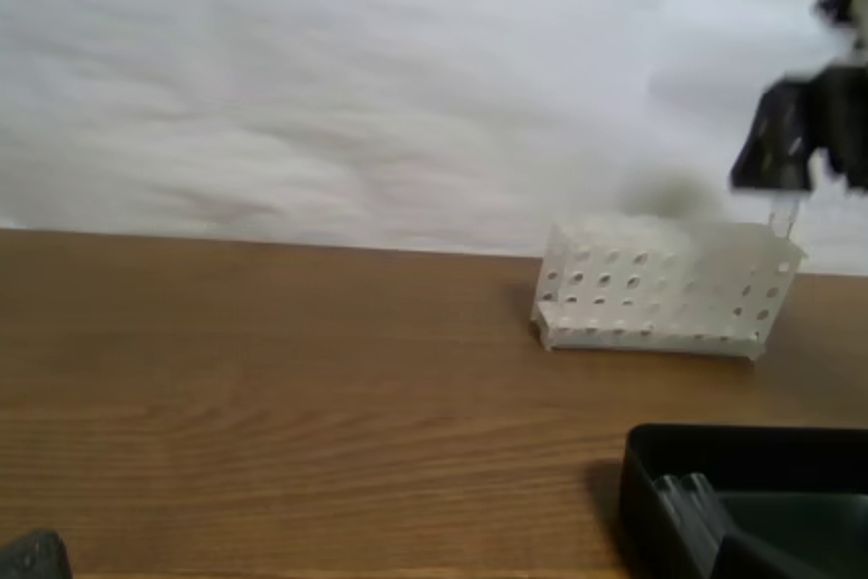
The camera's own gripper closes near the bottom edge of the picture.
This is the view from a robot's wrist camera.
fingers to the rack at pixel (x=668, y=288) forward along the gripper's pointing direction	385 mm.
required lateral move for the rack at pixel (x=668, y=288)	Right.
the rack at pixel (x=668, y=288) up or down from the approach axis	Down.
